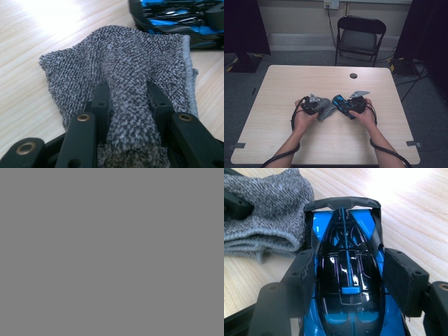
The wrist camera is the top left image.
- closer one (the surface at [45, 12], the surface at [50, 103]): The surface at [50, 103]
- the grey cloth at pixel [120, 66] distance from viewpoint: 8.5cm
- the surface at [182, 108] distance from lens: 9.0cm
